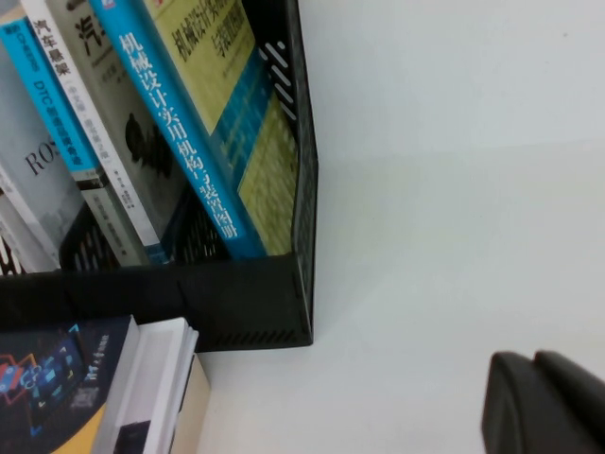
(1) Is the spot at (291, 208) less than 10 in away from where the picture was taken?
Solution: No
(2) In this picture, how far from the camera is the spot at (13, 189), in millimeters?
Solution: Looks like 426 mm.
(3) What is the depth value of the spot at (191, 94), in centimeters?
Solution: I'd estimate 34.3 cm.
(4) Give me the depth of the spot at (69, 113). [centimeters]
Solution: Estimated at 38.2 cm.
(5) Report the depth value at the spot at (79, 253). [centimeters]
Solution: Looks like 41.3 cm.
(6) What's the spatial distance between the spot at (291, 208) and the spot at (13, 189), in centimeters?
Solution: 21.6 cm
